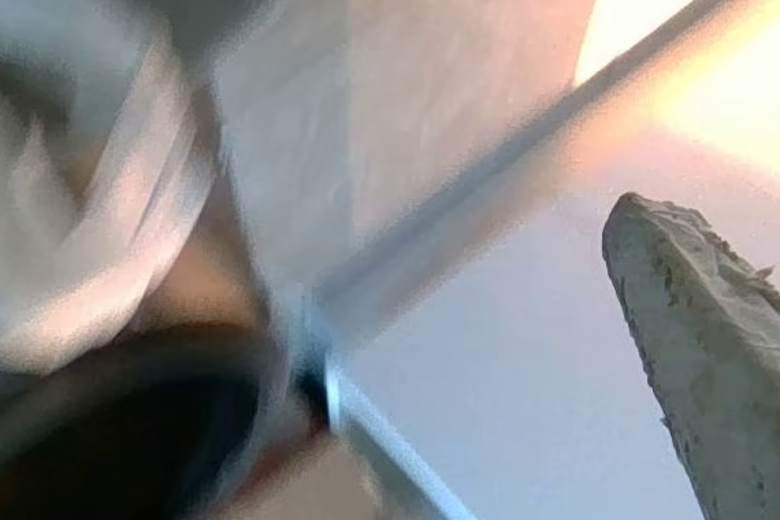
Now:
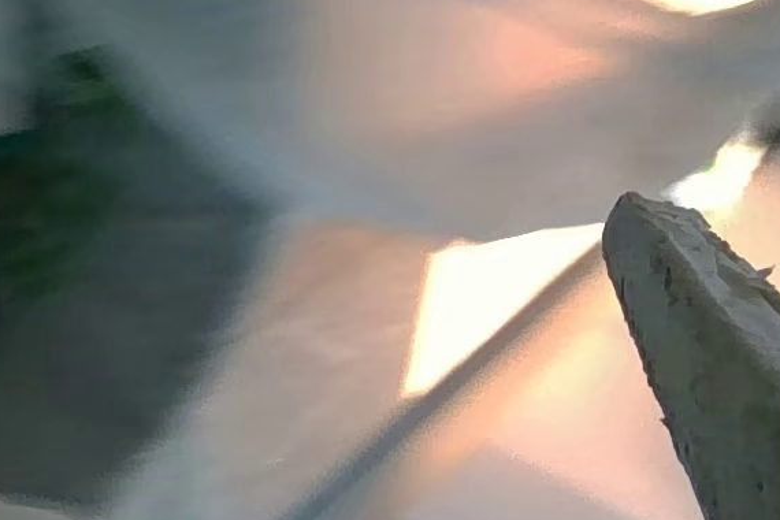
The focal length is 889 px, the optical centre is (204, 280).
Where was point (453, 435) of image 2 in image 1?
[617, 120]
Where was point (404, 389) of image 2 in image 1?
[568, 69]
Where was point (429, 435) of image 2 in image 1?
[588, 121]
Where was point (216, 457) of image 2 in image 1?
[366, 126]
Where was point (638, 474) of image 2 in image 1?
out of view
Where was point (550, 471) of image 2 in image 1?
[720, 157]
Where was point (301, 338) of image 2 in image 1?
[461, 2]
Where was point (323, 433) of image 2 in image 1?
[477, 110]
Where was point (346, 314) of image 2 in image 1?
out of view
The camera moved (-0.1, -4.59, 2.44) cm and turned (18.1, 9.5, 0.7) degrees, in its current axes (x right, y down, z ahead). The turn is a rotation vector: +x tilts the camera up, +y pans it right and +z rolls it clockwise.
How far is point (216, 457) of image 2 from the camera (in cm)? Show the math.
Same point in image 1: (366, 126)
Lens distortion: small
Without the rotation = (366, 126) rotated by (-18.1, -9.5, -0.7) degrees = (215, 409)
Disparity in y = 409 - 457 = -48 px
Pixels from centre = 409 - 280 = 129 px
Depth = (focal length * move down - pixels from centre * move ahead) / disparity = (889 * (-4.59) - 129 * 2.44) / (-48) = (-4080.51 - 314.76) / (-48) = -4395.27 / (-48) = 91.6 cm
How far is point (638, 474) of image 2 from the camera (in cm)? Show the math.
Same point in image 1: out of view, so can't triangulate
Depth by eye: about 114.5 cm
